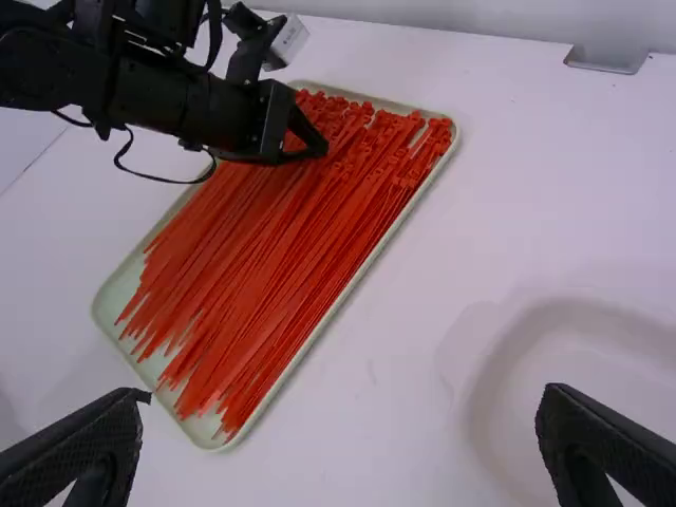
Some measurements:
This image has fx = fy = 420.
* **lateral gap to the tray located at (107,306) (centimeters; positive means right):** -26
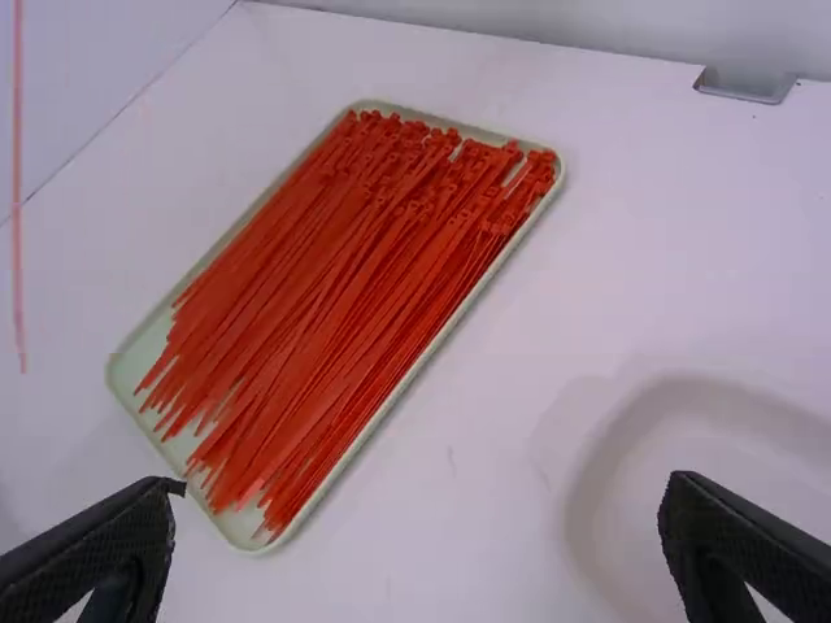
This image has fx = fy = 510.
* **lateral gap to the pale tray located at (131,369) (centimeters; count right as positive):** -26
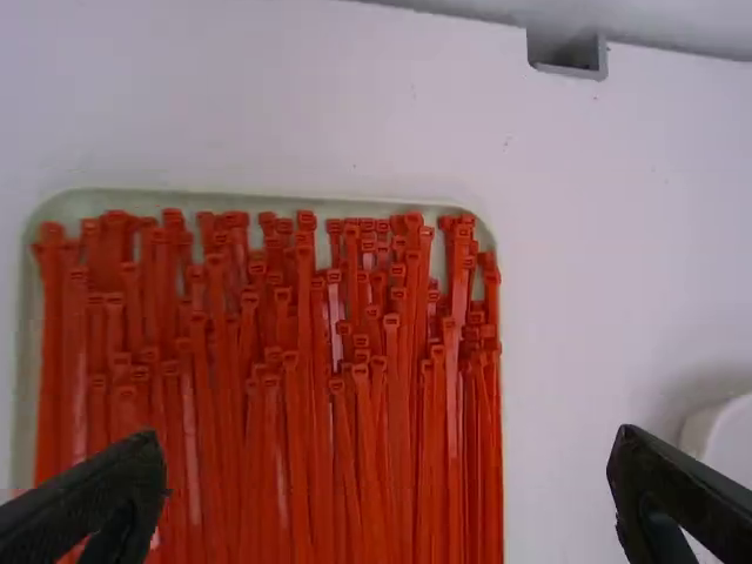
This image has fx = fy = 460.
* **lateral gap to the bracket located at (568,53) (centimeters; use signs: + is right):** +14
